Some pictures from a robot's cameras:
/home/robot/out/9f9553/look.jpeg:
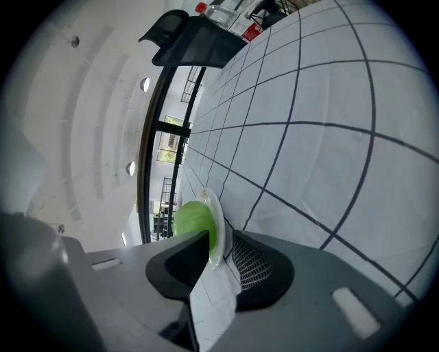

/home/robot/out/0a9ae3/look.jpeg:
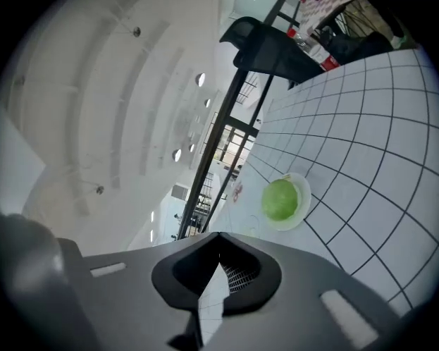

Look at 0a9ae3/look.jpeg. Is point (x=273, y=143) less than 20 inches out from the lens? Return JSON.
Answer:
{"answer": true}
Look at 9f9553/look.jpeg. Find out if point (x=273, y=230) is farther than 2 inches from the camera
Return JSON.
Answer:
{"answer": true}
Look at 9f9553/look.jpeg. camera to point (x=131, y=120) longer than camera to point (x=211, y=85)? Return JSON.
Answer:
{"answer": true}
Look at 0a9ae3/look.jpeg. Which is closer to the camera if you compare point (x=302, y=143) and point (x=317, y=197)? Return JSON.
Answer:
{"answer": "point (x=317, y=197)"}
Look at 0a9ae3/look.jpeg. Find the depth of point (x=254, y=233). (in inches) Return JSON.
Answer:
{"answer_in": 14.0}
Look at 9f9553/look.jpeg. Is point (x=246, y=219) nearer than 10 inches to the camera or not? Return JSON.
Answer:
{"answer": true}
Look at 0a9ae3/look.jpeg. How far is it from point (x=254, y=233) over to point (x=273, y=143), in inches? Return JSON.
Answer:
{"answer_in": 14.6}
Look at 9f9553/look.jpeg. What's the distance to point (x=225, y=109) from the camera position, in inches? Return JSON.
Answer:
{"answer_in": 7.9}
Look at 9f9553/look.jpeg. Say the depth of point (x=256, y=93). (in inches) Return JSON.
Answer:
{"answer_in": 4.7}
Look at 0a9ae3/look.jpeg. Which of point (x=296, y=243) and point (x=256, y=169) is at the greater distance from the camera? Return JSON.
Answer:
{"answer": "point (x=256, y=169)"}
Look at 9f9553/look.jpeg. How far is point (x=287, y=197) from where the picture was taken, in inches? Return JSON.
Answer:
{"answer_in": 3.2}
